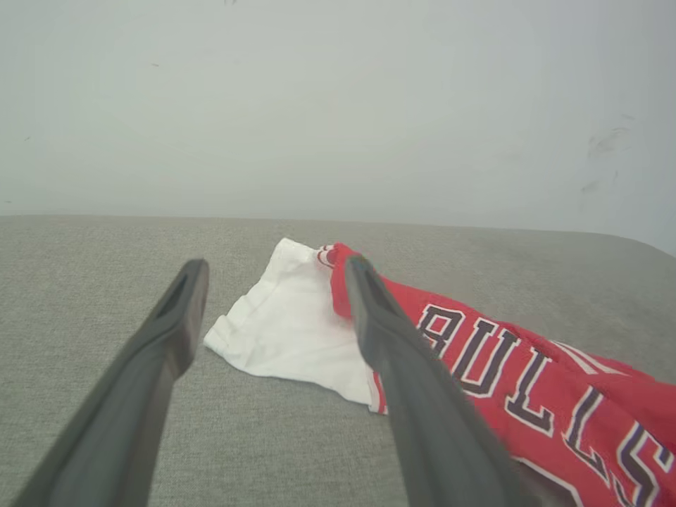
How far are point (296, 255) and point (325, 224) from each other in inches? 5.5
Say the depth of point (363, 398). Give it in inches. 9.2
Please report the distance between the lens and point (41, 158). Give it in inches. 19.0
